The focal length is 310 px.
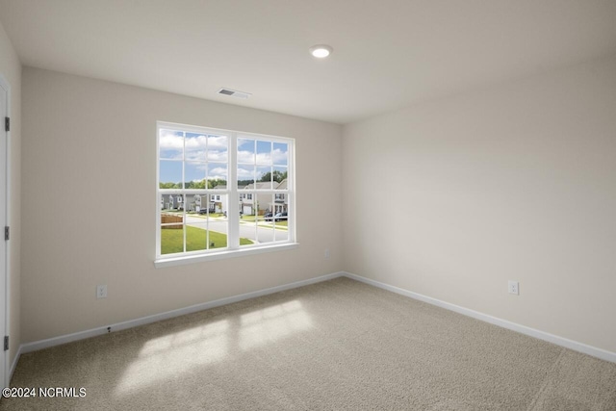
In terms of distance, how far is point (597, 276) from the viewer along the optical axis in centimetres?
264

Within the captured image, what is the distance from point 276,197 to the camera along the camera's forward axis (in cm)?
453

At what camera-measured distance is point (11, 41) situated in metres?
2.27

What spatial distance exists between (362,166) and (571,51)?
8.70ft

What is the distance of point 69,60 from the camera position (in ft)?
8.49

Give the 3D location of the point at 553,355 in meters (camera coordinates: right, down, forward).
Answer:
(2.07, 1.26, 2.63)

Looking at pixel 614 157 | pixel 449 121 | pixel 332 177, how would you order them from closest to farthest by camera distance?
1. pixel 614 157
2. pixel 449 121
3. pixel 332 177

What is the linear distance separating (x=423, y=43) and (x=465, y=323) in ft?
8.95

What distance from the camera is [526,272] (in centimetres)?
305

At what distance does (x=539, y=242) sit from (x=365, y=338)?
1.88 metres

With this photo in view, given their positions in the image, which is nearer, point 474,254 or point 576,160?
point 576,160

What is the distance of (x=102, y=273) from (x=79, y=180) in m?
0.92

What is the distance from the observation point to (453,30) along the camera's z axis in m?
2.17

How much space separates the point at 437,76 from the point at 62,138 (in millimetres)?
3531

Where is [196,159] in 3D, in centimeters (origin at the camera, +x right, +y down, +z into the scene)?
(-133, -55, 375)

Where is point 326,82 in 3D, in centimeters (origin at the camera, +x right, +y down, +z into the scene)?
(19, -124, 314)

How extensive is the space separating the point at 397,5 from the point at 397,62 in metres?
0.83

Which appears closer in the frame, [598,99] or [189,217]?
[598,99]

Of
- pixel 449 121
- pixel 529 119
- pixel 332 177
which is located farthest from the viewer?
pixel 332 177

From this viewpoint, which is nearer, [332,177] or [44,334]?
[44,334]

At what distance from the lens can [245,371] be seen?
2.41m

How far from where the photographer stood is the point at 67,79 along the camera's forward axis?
286cm

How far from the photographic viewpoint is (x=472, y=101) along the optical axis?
342cm
